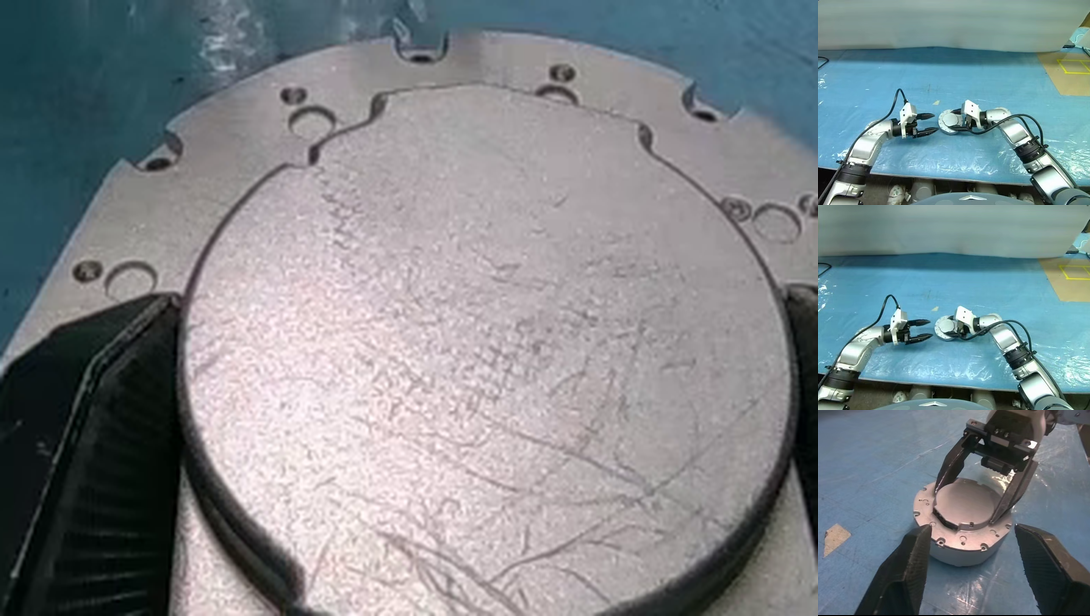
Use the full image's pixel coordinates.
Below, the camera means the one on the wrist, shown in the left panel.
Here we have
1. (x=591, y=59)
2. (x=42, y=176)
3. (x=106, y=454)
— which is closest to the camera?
(x=106, y=454)

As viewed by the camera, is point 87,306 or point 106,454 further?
point 87,306

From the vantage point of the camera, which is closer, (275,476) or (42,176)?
(275,476)

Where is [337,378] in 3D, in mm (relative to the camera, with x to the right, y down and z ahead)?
(-6, 6, 92)

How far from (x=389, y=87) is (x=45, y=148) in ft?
0.22

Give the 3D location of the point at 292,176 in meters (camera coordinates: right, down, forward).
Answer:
(-0.011, -0.013, 0.104)

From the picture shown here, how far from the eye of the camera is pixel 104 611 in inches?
2.92

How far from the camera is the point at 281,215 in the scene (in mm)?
102

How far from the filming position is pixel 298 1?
7.27 inches

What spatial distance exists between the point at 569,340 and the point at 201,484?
3.3 cm

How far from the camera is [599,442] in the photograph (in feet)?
0.29

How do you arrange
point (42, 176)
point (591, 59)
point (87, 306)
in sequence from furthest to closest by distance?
point (42, 176) > point (591, 59) > point (87, 306)

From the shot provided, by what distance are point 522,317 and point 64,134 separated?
3.82 inches

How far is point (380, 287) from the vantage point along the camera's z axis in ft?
0.32

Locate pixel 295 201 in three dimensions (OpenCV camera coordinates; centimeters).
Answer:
(-1.1, -1.0, 10.3)

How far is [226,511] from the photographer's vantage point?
8.6 centimetres

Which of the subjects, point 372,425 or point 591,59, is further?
point 591,59

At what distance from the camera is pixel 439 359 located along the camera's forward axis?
9.3 centimetres

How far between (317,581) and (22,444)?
0.077 ft

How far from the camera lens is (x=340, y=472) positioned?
87 mm

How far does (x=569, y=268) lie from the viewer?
0.326 ft

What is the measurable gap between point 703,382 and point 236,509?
0.04 meters
